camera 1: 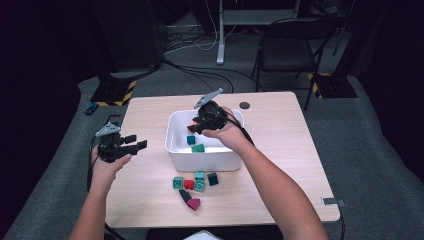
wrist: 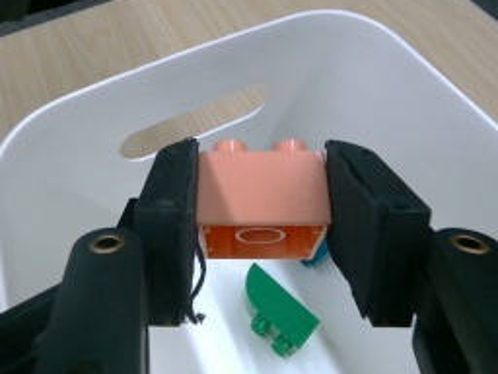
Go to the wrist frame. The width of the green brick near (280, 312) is 0.043 m.
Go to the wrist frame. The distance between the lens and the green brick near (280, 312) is 0.228 m.
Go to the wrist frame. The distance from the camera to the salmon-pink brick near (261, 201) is 0.096 m.
